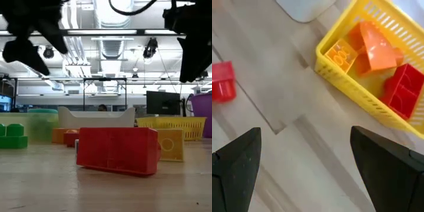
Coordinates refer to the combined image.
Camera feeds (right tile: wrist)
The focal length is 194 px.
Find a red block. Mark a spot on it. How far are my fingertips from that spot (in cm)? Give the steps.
Where the fingertips would meet: pixel (310, 137), depth ≈ 10.9 cm
Red block: pixel (404, 88), depth ≈ 22.1 cm
Ahead = object depth - fingertip depth = 22.1 - 10.9 = 11.2 cm
Right of the fingertips ≈ 11.9 cm
Down from the fingertips ≈ -3.7 cm
Total distance = √(ahead² + right² + down²) = √(11.2² + 11.9² + (-3.7)²) = 16.8 cm
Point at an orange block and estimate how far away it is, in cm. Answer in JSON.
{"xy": [341, 57], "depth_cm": 22.8}
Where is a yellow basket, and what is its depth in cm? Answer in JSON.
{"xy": [373, 109], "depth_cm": 22.8}
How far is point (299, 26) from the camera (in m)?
0.253
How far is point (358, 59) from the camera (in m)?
0.245
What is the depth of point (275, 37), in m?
0.243
